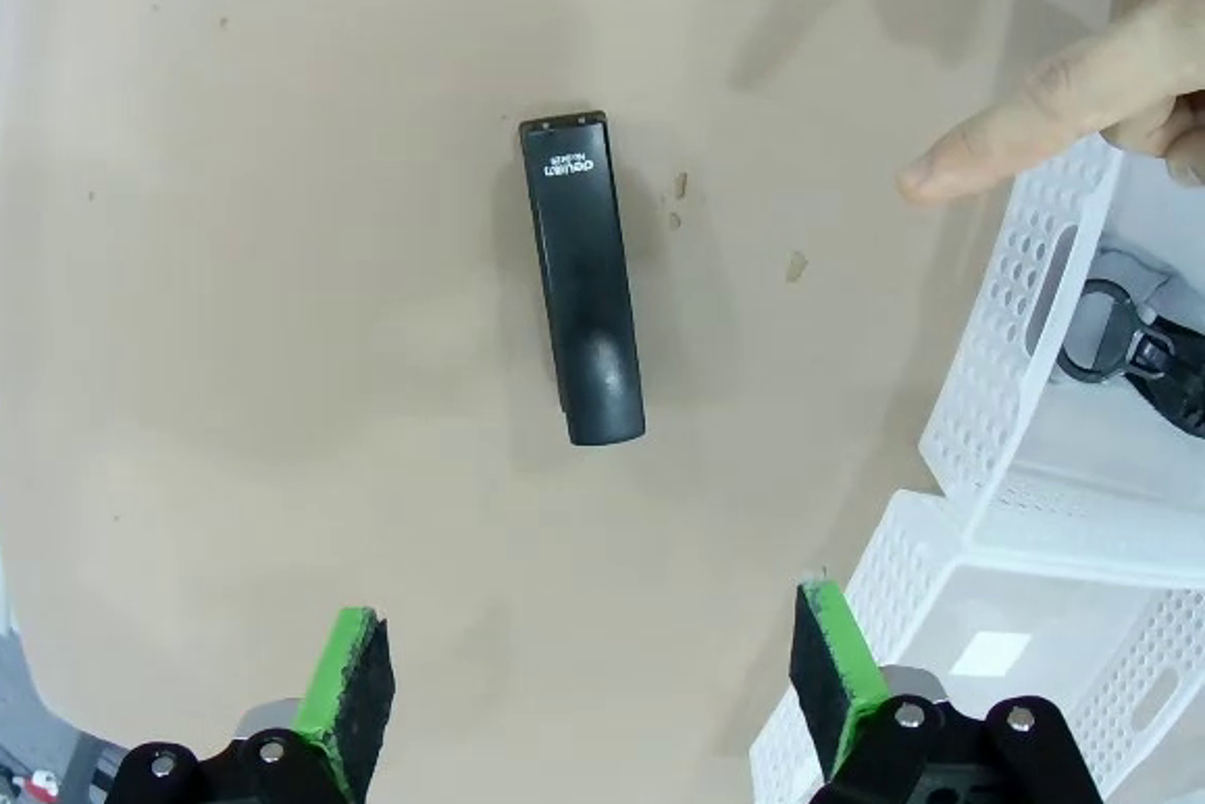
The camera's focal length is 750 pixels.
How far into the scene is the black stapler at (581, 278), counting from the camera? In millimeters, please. That's 250 mm.
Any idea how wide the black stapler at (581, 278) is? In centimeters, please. Maybe 2.8 cm.
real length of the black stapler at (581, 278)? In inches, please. I'd put the black stapler at (581, 278) at 4.6 in.
